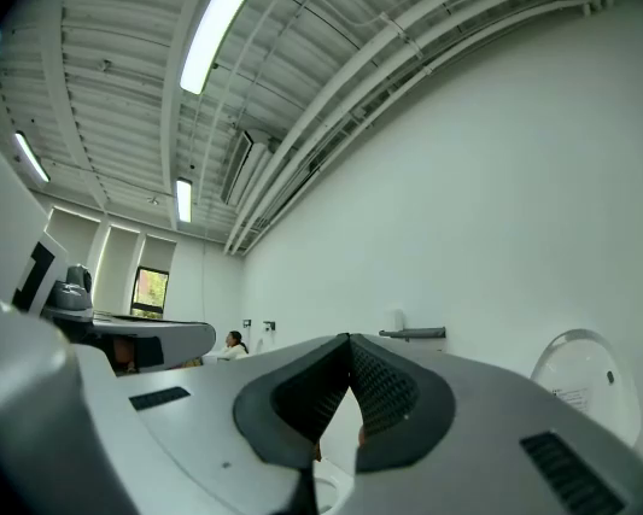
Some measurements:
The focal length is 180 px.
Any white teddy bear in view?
no
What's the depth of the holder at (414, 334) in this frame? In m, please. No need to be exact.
About 0.8 metres from the camera.
